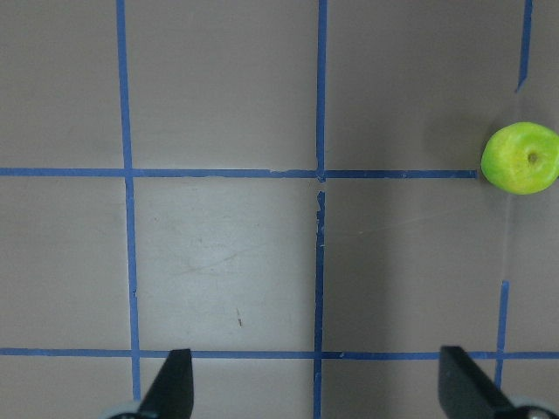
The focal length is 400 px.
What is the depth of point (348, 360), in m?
0.536
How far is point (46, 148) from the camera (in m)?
0.503
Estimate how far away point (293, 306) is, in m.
0.527
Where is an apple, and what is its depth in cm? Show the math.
Location: (521, 153)
Edge pixels: (519, 122), (519, 194)
Size in the image = 194 - 122 = 72 px
Real size: about 7.9 cm
Distance = focal length * real size / size in the image = 400 * 7.9 / 72 = 43.9 cm
